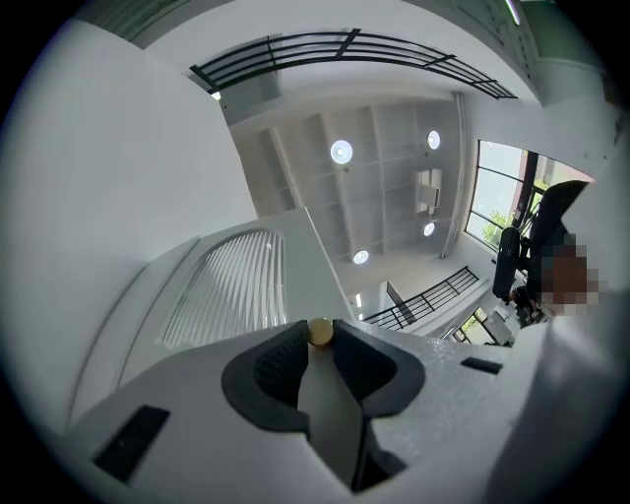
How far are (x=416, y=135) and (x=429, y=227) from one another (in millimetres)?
3313

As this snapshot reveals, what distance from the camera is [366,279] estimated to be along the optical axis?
5.817 meters

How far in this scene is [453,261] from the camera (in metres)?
4.754

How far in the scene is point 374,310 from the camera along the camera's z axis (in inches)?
249.27

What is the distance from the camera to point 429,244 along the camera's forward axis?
565.9cm

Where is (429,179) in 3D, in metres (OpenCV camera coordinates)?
(3.620, -2.255, 3.842)

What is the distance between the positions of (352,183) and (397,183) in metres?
1.494

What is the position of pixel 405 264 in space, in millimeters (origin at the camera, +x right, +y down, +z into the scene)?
(3667, 624, 5656)

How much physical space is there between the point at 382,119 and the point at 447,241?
4823 mm

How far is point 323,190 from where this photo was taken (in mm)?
4325

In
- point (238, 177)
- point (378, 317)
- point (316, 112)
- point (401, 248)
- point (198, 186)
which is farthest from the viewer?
point (401, 248)

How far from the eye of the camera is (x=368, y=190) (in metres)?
4.333

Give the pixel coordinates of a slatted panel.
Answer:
[231,285]

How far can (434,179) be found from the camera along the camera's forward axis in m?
3.796

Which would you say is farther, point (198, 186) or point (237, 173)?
point (237, 173)

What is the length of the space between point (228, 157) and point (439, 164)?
5928 mm

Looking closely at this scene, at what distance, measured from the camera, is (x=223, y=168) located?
1099 mm

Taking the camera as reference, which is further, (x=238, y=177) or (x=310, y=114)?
(x=310, y=114)
